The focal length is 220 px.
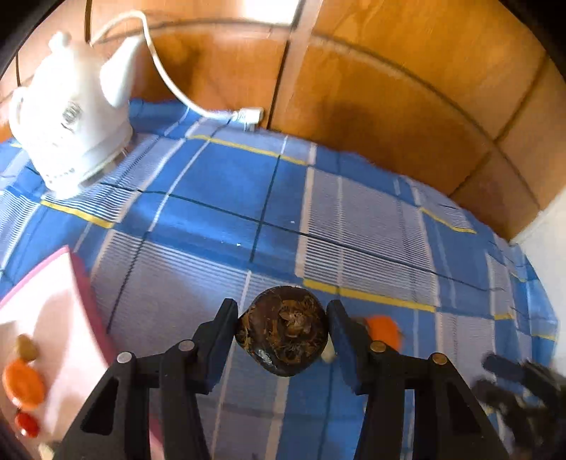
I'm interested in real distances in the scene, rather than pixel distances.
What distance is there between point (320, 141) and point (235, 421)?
36.2cm

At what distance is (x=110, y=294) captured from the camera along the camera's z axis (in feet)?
0.42

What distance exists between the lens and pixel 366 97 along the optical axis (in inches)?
9.31

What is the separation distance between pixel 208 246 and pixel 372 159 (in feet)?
0.98

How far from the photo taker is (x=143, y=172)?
0.20 meters

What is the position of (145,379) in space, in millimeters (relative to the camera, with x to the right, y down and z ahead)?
(-53, 51, 60)

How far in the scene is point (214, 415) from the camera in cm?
10.7

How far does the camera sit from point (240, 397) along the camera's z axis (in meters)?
0.12

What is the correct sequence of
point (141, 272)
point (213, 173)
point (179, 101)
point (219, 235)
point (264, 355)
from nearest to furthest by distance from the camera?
1. point (264, 355)
2. point (141, 272)
3. point (219, 235)
4. point (213, 173)
5. point (179, 101)

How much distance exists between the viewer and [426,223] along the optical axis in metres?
0.26

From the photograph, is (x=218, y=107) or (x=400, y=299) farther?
(x=218, y=107)

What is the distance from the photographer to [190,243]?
16.7cm

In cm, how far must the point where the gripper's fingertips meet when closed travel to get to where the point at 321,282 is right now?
6.0

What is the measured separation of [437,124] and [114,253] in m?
0.44

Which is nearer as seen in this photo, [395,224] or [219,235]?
[219,235]

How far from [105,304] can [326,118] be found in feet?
1.14

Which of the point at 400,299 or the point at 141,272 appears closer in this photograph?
the point at 141,272

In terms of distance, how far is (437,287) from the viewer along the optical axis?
8.20 inches

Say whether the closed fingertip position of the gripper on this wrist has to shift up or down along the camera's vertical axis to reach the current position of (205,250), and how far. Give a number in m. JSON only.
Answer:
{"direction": "up", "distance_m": 0.032}

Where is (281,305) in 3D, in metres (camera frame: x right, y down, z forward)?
(0.000, 0.028, 0.103)

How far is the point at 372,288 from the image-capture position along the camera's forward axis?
188 millimetres

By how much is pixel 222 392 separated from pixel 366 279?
6.12 inches

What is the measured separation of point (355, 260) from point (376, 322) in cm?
7.1

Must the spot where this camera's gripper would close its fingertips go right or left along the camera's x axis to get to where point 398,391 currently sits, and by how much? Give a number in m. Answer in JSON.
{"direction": "right", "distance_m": 0.037}

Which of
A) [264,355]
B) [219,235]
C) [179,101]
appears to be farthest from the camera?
[179,101]

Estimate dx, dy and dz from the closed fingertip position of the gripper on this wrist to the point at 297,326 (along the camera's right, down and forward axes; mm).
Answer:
(8, 3, -33)

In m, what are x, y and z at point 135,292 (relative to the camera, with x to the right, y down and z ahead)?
(-0.110, 0.035, 0.135)
